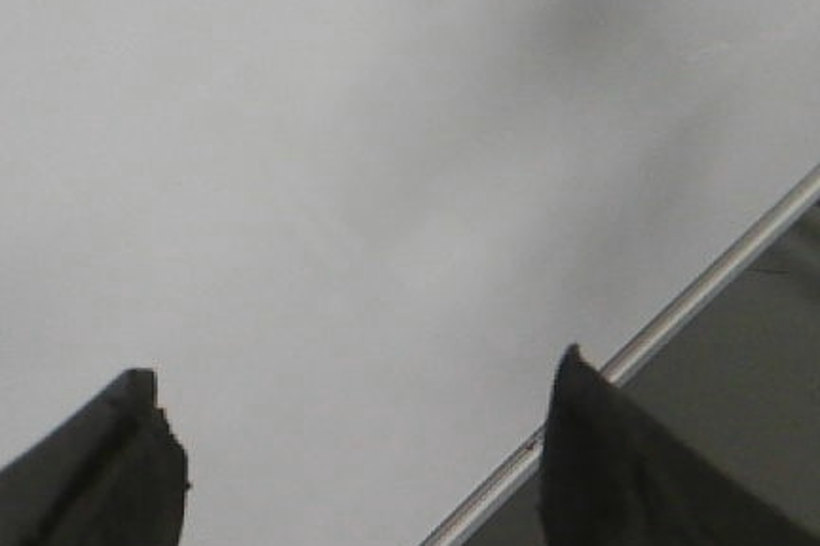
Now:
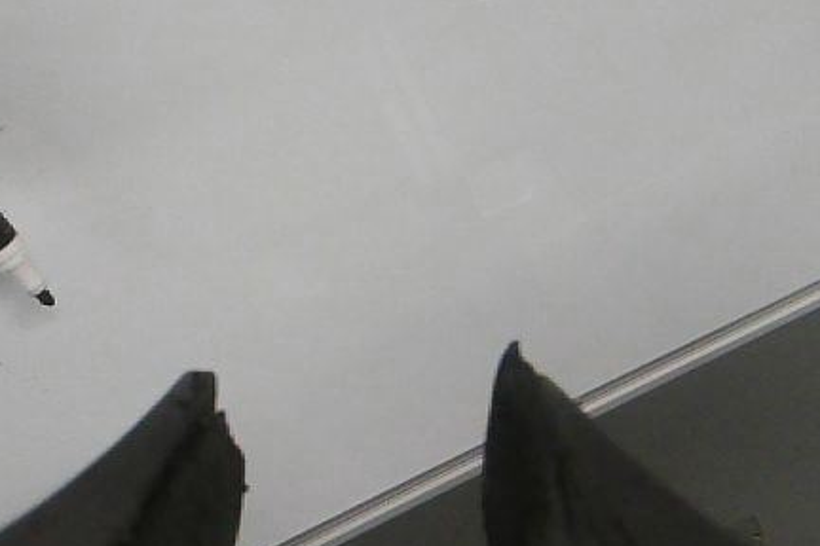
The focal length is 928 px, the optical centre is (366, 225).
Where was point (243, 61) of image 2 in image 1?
[59, 193]
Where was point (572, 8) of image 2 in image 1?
[384, 50]
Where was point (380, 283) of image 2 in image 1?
[281, 379]
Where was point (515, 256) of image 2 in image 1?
[413, 311]
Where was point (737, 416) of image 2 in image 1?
[725, 410]
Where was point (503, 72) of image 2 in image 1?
[337, 131]
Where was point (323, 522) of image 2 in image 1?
out of view
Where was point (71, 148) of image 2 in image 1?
out of view
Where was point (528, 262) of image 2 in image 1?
[429, 313]
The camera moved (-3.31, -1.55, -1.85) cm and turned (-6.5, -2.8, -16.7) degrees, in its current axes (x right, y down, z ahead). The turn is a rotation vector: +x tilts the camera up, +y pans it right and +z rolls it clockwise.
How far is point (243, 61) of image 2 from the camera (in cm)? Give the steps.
In image 1: (59, 193)
Lens distortion: small
With the camera's turn undone = (59, 193) rotated by (6.5, 2.8, 16.7) degrees = (141, 8)
Parallax in x = 141 - 243 = -102 px
Pixels from centre = 141 - 366 = -225 px
Depth = (focal length × move right - pixels from centre × move ahead) / parallax = (928 × (-3.31) - (-225) × (-1.85)) / (-102) = (-3071.68 - 416.25) / (-102) = -3487.93 / (-102) = 34.2 cm
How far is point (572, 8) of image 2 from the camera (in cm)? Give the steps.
In image 1: (384, 50)
Lens distortion: small
With the camera's turn undone = (384, 50) rotated by (6.5, 2.8, 16.7) degrees = (497, -41)
Parallax in x = 497 - 572 = -75 px
Pixels from centre = 497 - 366 = 131 px
Depth = (focal length × move right - pixels from centre × move ahead) / parallax = (928 × (-3.31) - 131 × (-1.85)) / (-75) = (-3071.68 - (-242.35)) / (-75) = -2829.33 / (-75) = 37.7 cm
